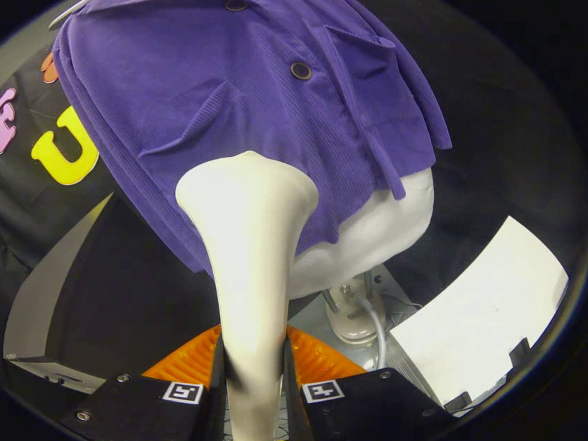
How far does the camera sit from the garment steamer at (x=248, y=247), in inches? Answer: 5in
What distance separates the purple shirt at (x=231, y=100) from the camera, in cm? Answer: 20cm
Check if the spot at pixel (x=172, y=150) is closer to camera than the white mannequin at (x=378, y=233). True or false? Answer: True
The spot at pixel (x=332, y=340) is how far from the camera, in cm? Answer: 83cm
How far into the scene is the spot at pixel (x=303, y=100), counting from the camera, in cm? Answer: 21cm
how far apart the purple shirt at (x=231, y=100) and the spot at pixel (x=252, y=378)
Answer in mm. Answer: 264mm
